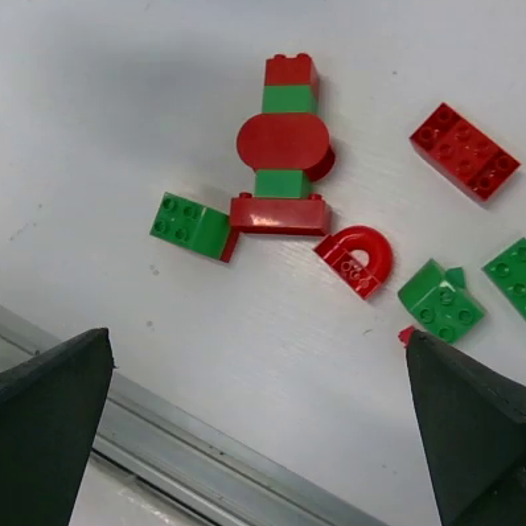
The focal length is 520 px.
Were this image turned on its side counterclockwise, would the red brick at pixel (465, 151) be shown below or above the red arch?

Above.

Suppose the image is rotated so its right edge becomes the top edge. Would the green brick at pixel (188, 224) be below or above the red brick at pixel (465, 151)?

Below.

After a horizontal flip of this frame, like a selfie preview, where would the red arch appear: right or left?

Left.

